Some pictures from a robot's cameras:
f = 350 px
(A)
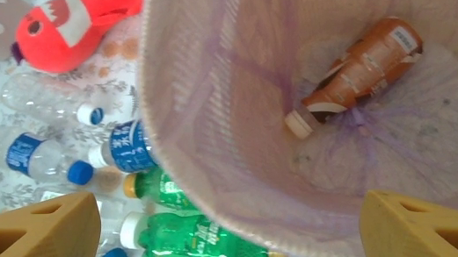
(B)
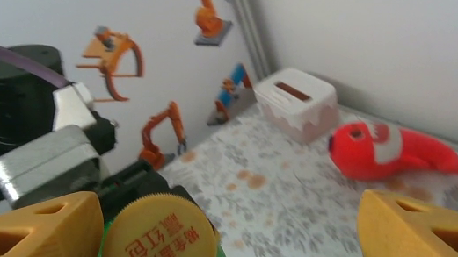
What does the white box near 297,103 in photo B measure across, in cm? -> Somewhere near 16.9 centimetres.
